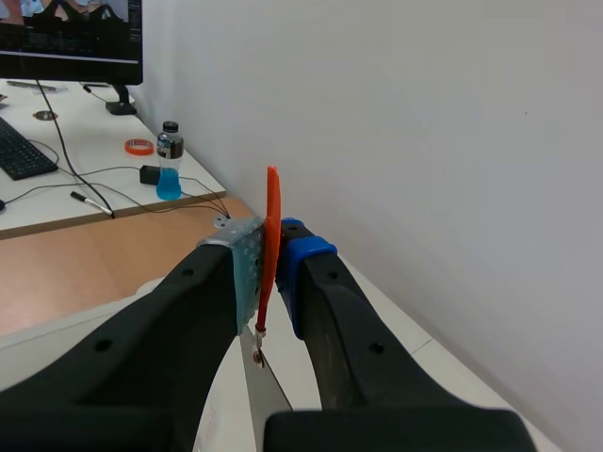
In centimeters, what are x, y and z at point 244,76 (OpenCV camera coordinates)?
(-16.9, -40.1, 100.4)

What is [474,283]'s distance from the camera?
0.658 metres

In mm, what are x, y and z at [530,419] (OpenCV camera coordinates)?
(396, 347, 641)

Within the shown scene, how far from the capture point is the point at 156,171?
1.100 metres

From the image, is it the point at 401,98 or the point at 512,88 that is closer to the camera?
the point at 512,88

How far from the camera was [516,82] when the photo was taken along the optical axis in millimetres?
532

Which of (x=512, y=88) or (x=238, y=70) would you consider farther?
(x=238, y=70)

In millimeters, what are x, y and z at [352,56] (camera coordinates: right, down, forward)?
(92, -333, 732)

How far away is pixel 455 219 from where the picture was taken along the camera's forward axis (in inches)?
25.79

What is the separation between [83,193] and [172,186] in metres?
0.236

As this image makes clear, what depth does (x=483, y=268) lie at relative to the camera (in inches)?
25.10

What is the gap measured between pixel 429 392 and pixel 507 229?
617 mm

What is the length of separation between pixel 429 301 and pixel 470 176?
0.268 meters

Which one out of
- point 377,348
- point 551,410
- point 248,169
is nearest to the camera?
point 377,348

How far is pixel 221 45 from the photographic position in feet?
3.436

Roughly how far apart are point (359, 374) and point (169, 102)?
150.9 cm

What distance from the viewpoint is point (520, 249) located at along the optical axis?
584mm

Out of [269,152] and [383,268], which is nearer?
[383,268]

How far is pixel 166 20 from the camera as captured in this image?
4.099ft

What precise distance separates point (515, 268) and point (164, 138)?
87.0 centimetres

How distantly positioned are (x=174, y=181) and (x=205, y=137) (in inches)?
9.39

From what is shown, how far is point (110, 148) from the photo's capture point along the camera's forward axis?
124.3 centimetres

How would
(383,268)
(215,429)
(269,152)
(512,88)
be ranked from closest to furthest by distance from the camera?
(215,429) < (512,88) < (383,268) < (269,152)
